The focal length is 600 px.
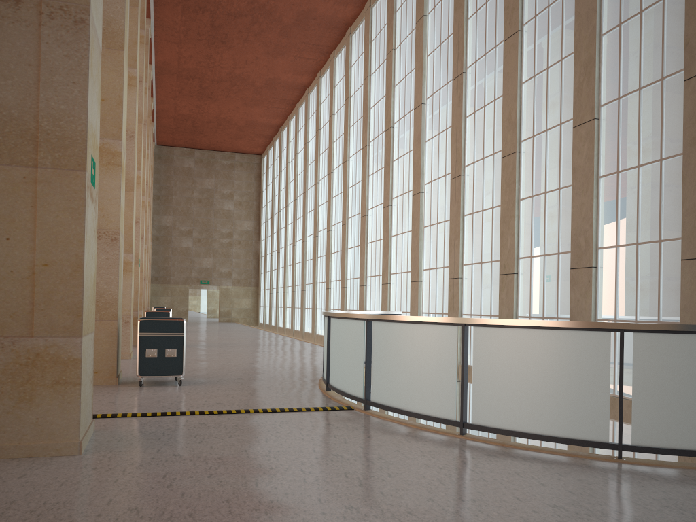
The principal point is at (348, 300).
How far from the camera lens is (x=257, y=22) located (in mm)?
32973

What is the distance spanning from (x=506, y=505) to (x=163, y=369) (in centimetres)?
967

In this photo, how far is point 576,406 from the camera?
26.2ft

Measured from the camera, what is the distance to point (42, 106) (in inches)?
289

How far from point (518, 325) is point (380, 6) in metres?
25.1

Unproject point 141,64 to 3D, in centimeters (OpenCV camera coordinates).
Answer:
(-906, -1035, 2643)

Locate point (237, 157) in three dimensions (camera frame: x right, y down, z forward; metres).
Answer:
(-11.27, -14.60, 61.35)

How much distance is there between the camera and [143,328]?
13.5 metres

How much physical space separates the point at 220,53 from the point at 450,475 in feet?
118

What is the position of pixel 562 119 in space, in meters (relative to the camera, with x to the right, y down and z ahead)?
(5.54, -4.67, 15.55)

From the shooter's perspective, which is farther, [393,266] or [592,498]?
[393,266]

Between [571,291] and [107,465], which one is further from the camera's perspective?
[571,291]

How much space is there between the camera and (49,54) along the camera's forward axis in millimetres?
7366

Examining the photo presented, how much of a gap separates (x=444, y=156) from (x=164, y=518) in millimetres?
18921

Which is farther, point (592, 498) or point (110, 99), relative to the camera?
point (110, 99)

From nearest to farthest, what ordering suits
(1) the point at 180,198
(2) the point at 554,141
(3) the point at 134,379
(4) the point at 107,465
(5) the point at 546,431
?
(4) the point at 107,465, (5) the point at 546,431, (3) the point at 134,379, (2) the point at 554,141, (1) the point at 180,198

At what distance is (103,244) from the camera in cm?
1368

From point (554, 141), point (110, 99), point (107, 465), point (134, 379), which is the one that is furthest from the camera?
point (554, 141)

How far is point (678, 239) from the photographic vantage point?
11927mm

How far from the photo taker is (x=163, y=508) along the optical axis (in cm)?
556

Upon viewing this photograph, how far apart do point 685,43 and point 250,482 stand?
1161cm

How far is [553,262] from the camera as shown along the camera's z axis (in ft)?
51.7

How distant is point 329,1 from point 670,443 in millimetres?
28940
